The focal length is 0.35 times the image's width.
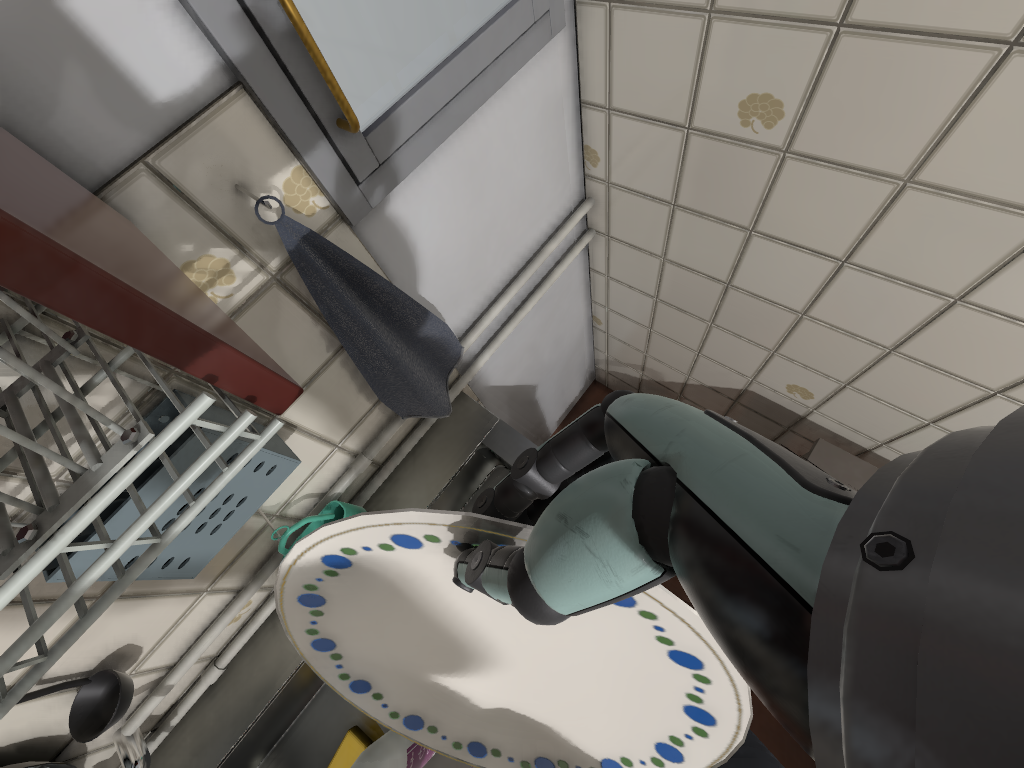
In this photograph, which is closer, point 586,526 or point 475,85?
point 586,526

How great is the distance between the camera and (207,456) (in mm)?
182

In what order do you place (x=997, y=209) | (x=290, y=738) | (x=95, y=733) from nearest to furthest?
1. (x=997, y=209)
2. (x=95, y=733)
3. (x=290, y=738)

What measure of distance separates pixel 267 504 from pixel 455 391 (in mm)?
404

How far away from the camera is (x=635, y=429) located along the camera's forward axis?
0.304ft

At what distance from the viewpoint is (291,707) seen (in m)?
0.797

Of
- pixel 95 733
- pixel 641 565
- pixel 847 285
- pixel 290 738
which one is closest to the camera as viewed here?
pixel 641 565

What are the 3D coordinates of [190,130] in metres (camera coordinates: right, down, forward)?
(-0.288, -0.227, 0.348)

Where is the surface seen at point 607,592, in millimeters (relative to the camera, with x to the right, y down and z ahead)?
(19, 42, 78)

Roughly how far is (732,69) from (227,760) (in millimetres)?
1397

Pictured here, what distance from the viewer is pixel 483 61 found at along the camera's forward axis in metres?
0.516

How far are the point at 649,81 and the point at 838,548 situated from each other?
787 mm

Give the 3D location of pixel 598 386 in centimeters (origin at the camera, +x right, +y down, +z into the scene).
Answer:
(39.9, 1.2, 179.6)

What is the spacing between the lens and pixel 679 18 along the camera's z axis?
20.94 inches

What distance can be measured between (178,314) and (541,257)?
2.540ft

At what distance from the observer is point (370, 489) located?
0.818m

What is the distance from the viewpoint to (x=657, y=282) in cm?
98.8

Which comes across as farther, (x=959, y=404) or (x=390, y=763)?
(x=959, y=404)

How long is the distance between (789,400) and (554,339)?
653mm

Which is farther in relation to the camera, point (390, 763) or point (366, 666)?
point (390, 763)

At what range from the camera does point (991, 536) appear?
0.098 ft

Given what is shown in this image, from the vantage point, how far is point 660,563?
3.06 inches

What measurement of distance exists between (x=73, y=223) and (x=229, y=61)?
282 millimetres
